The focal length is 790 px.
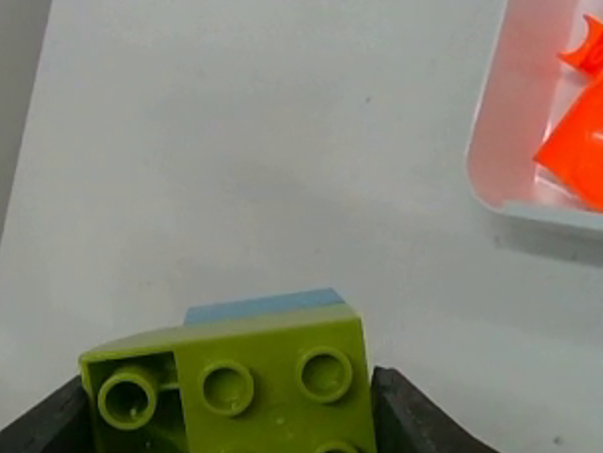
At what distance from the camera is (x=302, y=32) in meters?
0.385

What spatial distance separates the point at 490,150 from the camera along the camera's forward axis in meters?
0.258

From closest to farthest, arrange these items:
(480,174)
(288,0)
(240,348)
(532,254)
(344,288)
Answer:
(240,348)
(480,174)
(532,254)
(344,288)
(288,0)

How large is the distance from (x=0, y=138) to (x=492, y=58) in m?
0.508

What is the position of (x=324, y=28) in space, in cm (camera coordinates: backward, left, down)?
(-37.6, -1.0, -9.1)

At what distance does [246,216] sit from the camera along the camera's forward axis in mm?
393

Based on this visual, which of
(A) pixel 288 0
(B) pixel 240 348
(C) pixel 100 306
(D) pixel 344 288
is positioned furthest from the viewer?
(C) pixel 100 306

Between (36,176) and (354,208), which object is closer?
(354,208)

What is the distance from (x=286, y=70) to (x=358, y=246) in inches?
4.07

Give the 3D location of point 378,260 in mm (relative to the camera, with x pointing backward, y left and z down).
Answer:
(-329, -32, 14)

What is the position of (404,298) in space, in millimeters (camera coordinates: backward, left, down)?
(-317, -41, 29)

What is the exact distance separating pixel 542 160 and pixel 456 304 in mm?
66

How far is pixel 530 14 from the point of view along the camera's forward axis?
261 mm

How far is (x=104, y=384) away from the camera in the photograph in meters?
0.126

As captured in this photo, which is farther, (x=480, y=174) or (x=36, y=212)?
(x=36, y=212)

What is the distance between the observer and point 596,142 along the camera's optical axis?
253 millimetres

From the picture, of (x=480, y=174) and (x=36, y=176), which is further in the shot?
(x=36, y=176)

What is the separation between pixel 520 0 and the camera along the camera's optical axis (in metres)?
0.257

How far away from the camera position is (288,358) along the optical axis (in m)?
0.129

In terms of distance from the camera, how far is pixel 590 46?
0.261m

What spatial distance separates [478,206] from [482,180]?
47 millimetres

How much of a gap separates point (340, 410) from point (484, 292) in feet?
0.567

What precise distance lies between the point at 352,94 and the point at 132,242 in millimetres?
176
